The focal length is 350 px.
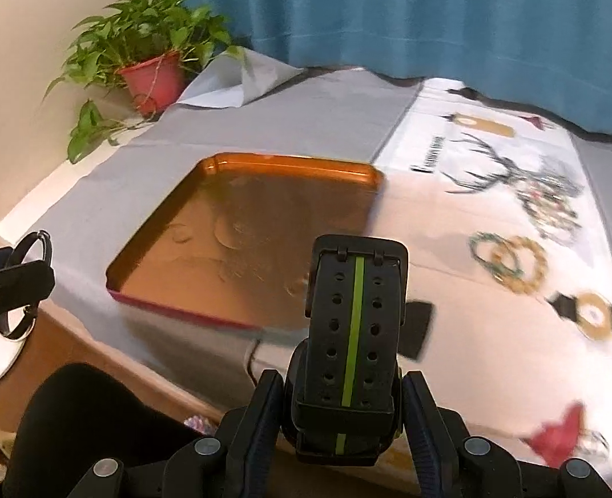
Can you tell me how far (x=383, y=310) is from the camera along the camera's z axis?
3.47 inches

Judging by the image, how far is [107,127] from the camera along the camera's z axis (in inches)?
27.55

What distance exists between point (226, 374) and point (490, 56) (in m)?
0.67

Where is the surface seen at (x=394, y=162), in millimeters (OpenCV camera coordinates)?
(114, -116, 444)

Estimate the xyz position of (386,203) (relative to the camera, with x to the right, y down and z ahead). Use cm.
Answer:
(8.7, -5.1, 37.7)

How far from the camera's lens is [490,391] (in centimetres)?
20.9

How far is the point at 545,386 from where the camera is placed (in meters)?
0.20

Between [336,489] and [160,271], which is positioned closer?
[160,271]

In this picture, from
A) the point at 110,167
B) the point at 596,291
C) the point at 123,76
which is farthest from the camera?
the point at 123,76

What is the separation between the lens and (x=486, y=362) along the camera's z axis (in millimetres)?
227

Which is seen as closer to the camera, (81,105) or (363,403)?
(363,403)

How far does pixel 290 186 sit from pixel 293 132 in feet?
0.53

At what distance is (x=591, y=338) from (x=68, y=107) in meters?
0.97

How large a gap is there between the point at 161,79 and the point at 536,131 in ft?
2.44

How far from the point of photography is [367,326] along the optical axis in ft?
0.29

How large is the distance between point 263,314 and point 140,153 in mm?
462

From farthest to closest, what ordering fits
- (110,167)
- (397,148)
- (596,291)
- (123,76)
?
1. (123,76)
2. (110,167)
3. (397,148)
4. (596,291)

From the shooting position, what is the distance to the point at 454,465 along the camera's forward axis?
6.0cm

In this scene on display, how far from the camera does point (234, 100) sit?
677 millimetres

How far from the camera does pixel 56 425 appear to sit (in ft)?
0.72

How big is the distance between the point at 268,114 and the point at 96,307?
1.465ft

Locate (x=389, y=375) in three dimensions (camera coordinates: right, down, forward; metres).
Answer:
(0.021, 0.032, 0.084)

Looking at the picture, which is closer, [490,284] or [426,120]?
[490,284]
